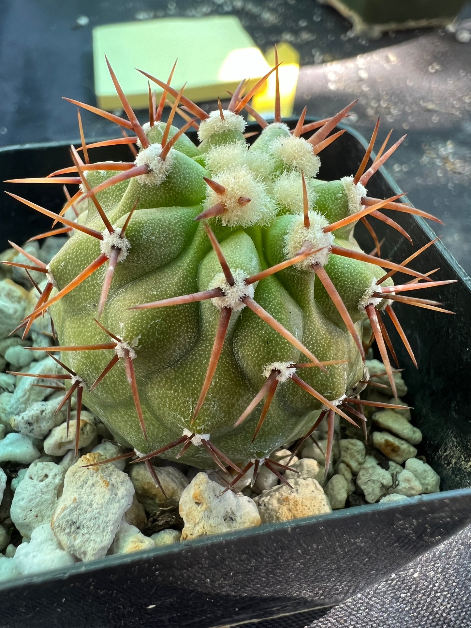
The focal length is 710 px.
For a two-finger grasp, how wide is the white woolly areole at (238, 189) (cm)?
~1.3 cm
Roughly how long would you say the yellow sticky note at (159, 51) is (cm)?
~7.3 cm
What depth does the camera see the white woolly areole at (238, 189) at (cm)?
~12.4 cm
